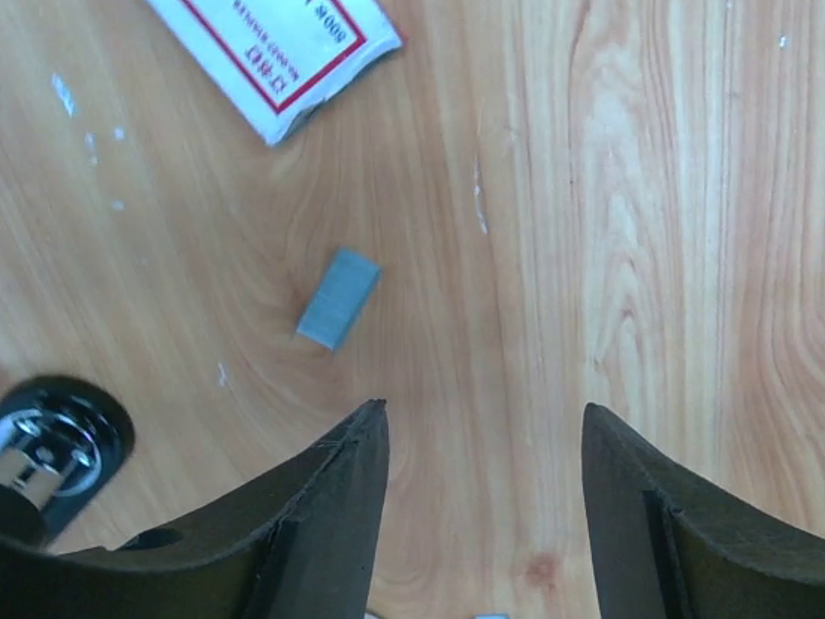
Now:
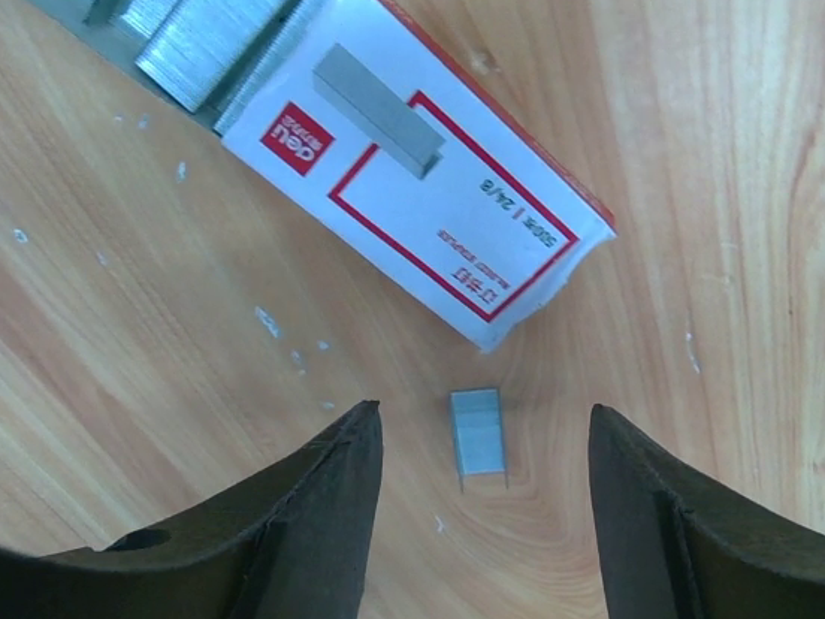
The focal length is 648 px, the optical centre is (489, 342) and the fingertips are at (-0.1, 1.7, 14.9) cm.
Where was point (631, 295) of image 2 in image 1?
[424, 132]
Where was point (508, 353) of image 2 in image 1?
[298, 163]
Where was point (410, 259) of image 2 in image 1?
[205, 26]
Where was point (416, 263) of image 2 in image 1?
[211, 33]
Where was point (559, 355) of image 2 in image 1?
[353, 187]
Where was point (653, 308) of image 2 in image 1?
[445, 152]
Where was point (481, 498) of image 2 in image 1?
[271, 349]
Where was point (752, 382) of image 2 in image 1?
[536, 253]
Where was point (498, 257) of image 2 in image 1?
[290, 42]
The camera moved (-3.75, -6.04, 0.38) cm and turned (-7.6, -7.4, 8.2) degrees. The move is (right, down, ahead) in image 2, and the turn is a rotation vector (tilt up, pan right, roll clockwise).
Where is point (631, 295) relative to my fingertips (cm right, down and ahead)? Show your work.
Match in image 1: (424, 132)
Lens distortion: small
Without the rotation = (424, 132) rotated by (7.6, 7.4, -8.2) degrees = (470, 41)
Parallax in y = 41 - 295 = -254 px
Pixels from centre = 41 - 342 = -301 px
Depth = (focal length * move down - pixels from centre * move ahead) / parallax = (648 * (-6.04) - (-301) * 0.38) / (-254) = (-3913.92 - (-114.38)) / (-254) = -3799.54 / (-254) = 15.0 cm
Right of the camera = (x - centre x) * depth / focal length = (631 - 489) * 15.0 / 648 = 3.3 cm
Down from the camera = (y - centre y) * depth / focal length = (295 - 342) * 15.0 / 648 = -1.1 cm
Offset = (right, down, depth) - fingertips = (3.3, -1.1, 15.0) - (-0.1, 1.7, 14.9) = (3.4, -2.8, 0.1) cm
Between the fingers? no
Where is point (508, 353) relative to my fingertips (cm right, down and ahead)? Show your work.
Match in image 1: (298, 163)
Lens distortion: small
Without the rotation = (298, 163) rotated by (7.6, 7.4, -8.2) degrees = (350, 98)
Parallax in y = 98 - 353 = -255 px
Pixels from centre = 98 - 342 = -244 px
Depth = (focal length * move down - pixels from centre * move ahead) / parallax = (648 * (-6.04) - (-244) * 0.38) / (-255) = (-3913.92 - (-92.72)) / (-255) = -3821.2 / (-255) = 15.0 cm
Right of the camera = (x - centre x) * depth / focal length = (508 - 489) * 15.0 / 648 = 0.4 cm
Down from the camera = (y - centre y) * depth / focal length = (353 - 342) * 15.0 / 648 = 0.3 cm
Offset = (right, down, depth) - fingertips = (0.4, 0.3, 15.0) - (-0.1, 1.7, 14.9) = (0.5, -1.4, 0.1) cm
Between the fingers? maybe
